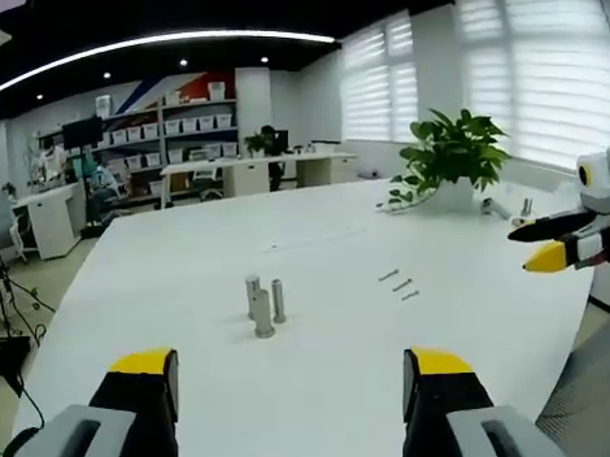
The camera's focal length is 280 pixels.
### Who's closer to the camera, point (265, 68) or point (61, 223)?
point (61, 223)

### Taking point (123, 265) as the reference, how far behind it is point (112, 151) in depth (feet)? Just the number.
11.7

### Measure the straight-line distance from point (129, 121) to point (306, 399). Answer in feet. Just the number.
18.3

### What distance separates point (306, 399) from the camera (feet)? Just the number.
0.8

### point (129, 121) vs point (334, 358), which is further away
point (129, 121)

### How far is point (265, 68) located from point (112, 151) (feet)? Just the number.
11.5

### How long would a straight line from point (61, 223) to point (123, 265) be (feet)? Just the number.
10.1

